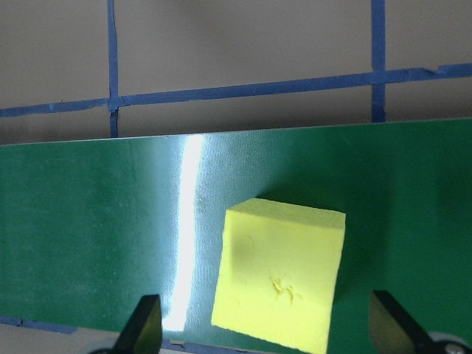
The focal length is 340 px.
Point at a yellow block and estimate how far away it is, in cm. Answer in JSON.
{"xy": [281, 254], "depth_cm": 16.3}
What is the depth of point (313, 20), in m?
0.272
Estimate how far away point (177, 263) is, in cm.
24.6
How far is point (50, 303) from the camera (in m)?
0.281
